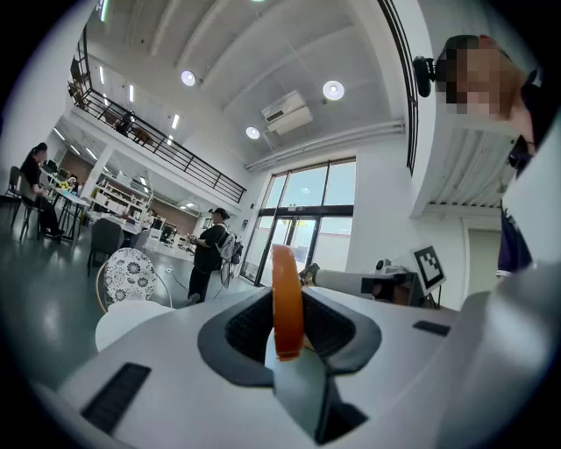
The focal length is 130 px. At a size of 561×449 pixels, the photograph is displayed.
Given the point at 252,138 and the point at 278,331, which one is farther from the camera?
the point at 252,138

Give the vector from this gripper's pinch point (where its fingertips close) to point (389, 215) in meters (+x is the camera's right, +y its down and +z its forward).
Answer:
(2.120, -0.225, 2.091)

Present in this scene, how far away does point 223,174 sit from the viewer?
4.914m

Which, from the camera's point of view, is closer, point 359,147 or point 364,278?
point 364,278

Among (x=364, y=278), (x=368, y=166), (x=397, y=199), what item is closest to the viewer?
(x=364, y=278)

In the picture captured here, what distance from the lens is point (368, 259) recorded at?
7.245 ft

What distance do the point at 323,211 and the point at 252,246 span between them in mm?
2701

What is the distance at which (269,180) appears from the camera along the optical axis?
517.0 cm

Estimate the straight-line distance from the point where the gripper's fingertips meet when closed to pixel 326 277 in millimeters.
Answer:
72

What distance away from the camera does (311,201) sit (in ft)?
12.592

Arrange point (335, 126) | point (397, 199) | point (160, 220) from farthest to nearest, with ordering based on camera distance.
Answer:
point (160, 220) > point (335, 126) > point (397, 199)

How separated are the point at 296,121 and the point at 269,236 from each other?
376.3 cm

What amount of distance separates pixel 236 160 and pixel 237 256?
4.015 metres

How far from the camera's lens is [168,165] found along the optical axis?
3214 millimetres

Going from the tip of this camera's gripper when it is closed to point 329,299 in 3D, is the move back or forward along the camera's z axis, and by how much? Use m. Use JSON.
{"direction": "back", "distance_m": 0.028}

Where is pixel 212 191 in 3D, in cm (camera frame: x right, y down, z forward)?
(-256.7, -119.3, 446.9)

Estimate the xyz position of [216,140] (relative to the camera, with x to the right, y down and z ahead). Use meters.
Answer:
(-2.591, -3.263, 4.360)

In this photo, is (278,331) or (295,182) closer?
(278,331)

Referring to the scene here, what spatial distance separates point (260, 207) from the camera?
495.0 cm

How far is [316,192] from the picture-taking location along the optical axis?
3.841 m

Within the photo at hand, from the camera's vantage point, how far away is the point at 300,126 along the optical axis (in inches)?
153.86

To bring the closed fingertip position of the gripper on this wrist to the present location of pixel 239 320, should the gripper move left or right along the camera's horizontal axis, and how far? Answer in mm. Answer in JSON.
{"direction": "left", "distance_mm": 33}

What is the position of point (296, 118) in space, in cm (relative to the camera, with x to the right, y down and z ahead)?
(43.6, -319.0, 337.5)

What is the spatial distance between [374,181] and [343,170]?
3.887 feet

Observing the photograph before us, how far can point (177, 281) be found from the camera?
7.080 ft

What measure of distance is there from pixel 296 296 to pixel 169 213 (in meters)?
7.691

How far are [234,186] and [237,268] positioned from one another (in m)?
3.340
